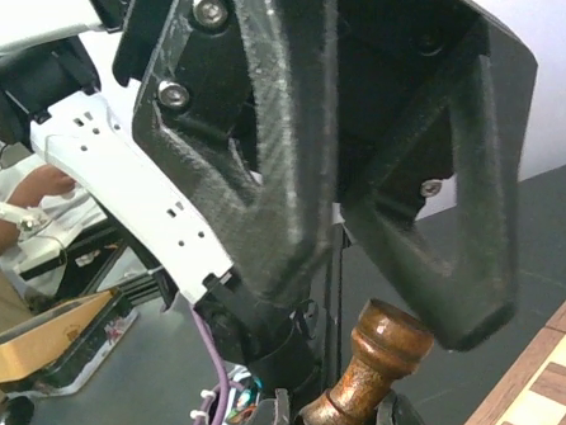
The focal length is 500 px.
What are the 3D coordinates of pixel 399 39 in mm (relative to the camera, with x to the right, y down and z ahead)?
(29, -43, 126)

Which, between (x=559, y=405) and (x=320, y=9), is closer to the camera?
(x=320, y=9)

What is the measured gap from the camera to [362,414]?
8.2cm

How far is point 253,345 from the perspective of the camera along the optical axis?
1.389ft

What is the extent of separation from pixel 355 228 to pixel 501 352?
331 mm

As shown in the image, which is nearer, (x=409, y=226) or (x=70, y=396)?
(x=409, y=226)

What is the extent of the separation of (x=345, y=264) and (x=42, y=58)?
40.8cm

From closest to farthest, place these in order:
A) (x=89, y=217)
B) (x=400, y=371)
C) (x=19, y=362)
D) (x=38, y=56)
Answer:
(x=400, y=371) < (x=38, y=56) < (x=19, y=362) < (x=89, y=217)

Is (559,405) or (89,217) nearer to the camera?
(559,405)

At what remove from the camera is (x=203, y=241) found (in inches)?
16.47

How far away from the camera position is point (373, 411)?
82 mm

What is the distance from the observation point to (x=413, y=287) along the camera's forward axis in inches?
4.16

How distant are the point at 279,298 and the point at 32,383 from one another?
2.607ft

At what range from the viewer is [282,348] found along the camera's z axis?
44.5cm

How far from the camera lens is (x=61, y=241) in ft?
4.415

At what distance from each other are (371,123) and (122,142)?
32.5 cm

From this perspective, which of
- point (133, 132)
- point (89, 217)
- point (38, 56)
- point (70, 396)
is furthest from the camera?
point (89, 217)

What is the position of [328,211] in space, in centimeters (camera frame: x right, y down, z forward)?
(0.7, 0.0, 7.2)

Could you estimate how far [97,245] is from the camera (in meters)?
1.318

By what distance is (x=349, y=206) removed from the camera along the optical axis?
0.148m

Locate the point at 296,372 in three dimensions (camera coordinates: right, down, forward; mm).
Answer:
(13, 150, 455)

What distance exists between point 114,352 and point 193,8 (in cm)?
73.3

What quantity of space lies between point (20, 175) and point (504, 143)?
58.40 inches
